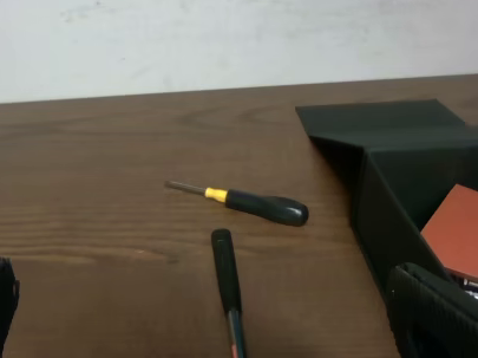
[request] What's the approach distance from the fingertips to the screwdriver at (277, 209)?
[A] 35.3 cm
[B] 21.5 cm
[reply] B
[request] how much left or right till im lined up with the screwdriver at (277, 209)
[A] left: 6.7 cm
[B] right: 6.7 cm
[reply] B
